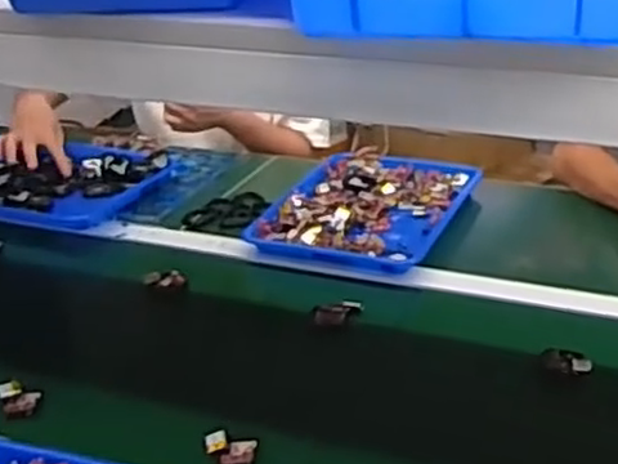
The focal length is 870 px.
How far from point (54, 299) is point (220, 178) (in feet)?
0.994

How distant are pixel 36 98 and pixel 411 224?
60.0 centimetres

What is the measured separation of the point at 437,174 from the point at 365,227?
0.594ft

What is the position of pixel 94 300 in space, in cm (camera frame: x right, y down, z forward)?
(-28.9, 9.5, 119.9)

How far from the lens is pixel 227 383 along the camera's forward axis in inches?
47.93

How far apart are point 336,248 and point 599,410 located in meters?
0.383

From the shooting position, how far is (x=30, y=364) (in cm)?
117.2

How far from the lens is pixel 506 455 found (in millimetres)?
877

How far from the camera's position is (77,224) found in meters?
1.203

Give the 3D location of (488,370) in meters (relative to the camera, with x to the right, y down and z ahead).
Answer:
(0.191, 0.147, 0.906)

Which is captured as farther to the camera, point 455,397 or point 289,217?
point 289,217

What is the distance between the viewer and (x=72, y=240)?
118.5 centimetres

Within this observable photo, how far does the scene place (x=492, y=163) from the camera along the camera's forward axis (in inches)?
102.07

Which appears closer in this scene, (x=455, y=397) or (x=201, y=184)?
(x=455, y=397)

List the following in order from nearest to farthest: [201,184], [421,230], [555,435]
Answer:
[555,435] < [421,230] < [201,184]

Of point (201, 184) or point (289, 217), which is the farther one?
point (201, 184)

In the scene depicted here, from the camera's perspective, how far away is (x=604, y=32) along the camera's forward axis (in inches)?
17.82

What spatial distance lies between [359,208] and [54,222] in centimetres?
41.7

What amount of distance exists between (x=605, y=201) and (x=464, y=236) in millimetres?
199

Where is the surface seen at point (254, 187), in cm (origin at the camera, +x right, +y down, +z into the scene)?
(-8.0, -6.5, 132.1)

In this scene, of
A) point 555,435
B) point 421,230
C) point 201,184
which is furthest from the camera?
point 201,184

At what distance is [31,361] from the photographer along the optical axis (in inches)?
46.22

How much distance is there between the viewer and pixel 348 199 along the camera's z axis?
1.199m
